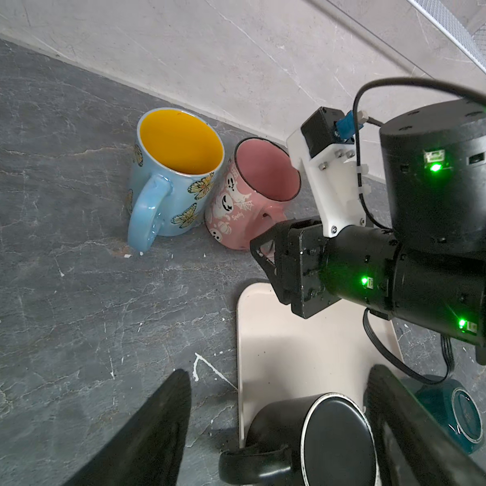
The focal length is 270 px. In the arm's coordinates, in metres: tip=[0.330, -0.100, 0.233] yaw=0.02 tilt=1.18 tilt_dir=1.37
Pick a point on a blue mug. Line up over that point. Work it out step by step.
Blue mug: pixel (172, 176)
Going straight down, the gripper lands at: (161, 431)
Gap right in the picture ≈ -0.055 m, after correcting for the viewing angle (in raw pixels, the point is right of the landing spot)
Gap up in the picture ≈ 0.173 m
Picture right, in the arm's axes = (cos(yaw), sin(yaw)) = (cos(0.02), sin(0.02)) = (1.000, 0.020)
Picture up, in the arm's axes = (-sin(yaw), cos(yaw)) = (-0.020, 1.000)
Move = gap right · picture right + gap up · picture up = -0.055 · (1.000, 0.020) + 0.173 · (-0.020, 1.000) = (-0.058, 0.172) m
Goal = tip + move = (0.330, -0.100) + (-0.058, 0.172) = (0.272, 0.072) m
Distance to move = √((-0.058)² + 0.172²) = 0.182 m
Lined up before moving (within 0.02 m)? 0.182 ≥ 0.02, so no
